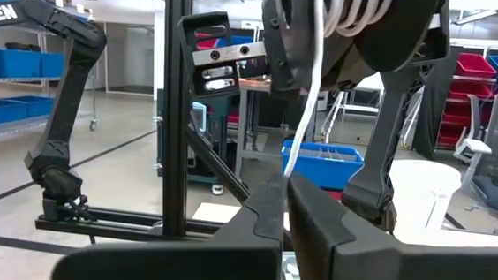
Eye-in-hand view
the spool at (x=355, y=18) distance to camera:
9 cm
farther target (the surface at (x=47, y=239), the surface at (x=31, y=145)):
the surface at (x=31, y=145)
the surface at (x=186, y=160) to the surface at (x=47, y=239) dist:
169 cm
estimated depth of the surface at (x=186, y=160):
51 cm
